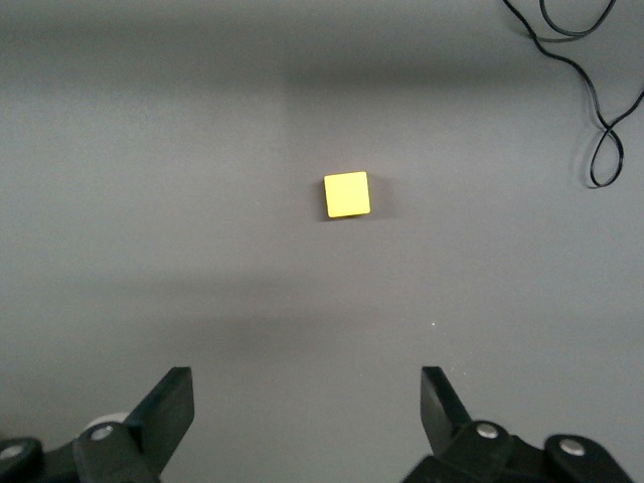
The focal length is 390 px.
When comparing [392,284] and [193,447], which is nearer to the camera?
[392,284]

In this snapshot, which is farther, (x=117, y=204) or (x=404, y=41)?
(x=117, y=204)

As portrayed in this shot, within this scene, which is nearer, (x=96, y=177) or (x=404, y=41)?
(x=404, y=41)

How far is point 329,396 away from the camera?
1.844 feet

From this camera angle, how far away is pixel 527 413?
1.800 ft

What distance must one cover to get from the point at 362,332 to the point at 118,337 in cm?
35.6

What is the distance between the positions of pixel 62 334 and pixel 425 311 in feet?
1.730

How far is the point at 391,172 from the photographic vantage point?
503 mm

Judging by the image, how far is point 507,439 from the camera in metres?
0.101

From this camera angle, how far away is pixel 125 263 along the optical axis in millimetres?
545

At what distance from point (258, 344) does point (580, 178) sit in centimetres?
48.2

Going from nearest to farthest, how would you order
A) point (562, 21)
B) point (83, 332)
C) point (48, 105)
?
point (562, 21) → point (48, 105) → point (83, 332)

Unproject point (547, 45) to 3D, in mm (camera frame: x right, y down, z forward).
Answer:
(272, -240, 469)

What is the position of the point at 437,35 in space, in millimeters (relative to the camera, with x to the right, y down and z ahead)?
(138, -254, 474)

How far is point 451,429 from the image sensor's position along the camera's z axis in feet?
0.367

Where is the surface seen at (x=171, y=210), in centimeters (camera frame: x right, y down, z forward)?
(-20.9, -4.4, 52.9)

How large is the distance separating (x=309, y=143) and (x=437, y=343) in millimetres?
323

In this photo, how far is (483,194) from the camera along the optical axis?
50.2 cm

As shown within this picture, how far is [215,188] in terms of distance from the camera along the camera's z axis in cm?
52.0

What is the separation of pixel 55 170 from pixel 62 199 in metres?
0.040

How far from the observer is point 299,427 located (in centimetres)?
57.3

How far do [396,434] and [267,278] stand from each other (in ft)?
0.975

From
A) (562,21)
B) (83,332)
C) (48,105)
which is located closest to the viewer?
(562,21)
